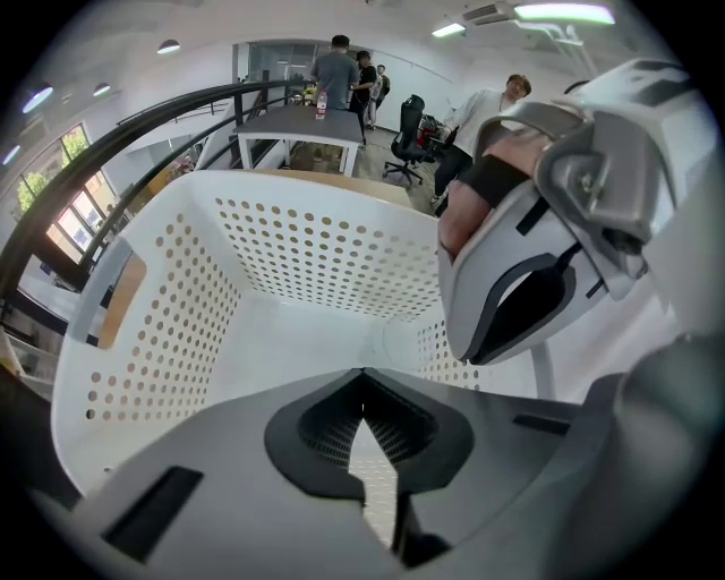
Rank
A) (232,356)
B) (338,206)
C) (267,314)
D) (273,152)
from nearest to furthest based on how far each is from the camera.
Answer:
(338,206) → (232,356) → (267,314) → (273,152)

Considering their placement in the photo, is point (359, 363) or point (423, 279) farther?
point (359, 363)

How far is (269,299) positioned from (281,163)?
8.486 ft

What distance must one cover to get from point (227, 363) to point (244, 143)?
1318 mm

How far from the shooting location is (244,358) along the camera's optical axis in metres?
0.219

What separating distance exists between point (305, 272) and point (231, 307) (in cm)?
13.4

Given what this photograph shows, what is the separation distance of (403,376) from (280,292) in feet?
0.712

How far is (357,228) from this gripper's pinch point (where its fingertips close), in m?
0.109

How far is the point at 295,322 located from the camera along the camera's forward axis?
0.269 meters

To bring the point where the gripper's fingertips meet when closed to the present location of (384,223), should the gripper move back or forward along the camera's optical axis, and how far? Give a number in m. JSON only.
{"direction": "forward", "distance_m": 0.025}

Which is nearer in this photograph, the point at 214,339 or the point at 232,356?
the point at 214,339

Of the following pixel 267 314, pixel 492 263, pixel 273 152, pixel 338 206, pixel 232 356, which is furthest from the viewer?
pixel 273 152

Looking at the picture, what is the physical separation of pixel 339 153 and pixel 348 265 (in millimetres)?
3347

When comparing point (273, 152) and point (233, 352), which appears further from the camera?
point (273, 152)

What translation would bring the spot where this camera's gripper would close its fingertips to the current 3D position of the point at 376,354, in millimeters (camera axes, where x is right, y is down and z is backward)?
(20, 57, -163)

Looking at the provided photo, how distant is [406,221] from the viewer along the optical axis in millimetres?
131

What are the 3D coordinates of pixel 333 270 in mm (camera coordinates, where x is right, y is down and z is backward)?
(-29, -19, -189)

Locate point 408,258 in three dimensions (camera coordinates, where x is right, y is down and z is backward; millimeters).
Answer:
(48, -28, -164)

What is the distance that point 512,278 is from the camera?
60mm

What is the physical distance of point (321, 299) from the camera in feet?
0.823

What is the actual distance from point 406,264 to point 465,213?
0.105 m

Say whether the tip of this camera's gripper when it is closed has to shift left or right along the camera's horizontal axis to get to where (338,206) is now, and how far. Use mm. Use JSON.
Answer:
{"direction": "left", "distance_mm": 25}

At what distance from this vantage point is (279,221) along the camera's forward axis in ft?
0.460

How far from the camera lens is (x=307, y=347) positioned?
256 millimetres

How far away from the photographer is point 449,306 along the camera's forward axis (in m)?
0.079

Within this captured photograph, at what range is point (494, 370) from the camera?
143 millimetres

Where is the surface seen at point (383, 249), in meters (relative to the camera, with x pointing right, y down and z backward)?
(0.022, -0.035, -0.158)
